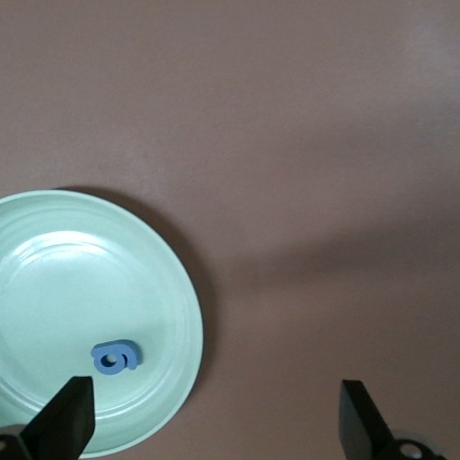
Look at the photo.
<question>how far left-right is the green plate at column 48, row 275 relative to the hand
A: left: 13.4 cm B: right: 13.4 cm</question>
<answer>A</answer>
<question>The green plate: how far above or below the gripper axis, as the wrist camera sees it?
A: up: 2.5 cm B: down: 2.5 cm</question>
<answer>A</answer>
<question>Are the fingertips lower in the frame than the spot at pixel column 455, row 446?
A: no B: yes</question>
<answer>A</answer>
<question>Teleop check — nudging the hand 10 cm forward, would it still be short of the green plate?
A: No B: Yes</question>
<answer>B</answer>
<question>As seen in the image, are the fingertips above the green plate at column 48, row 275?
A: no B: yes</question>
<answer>A</answer>
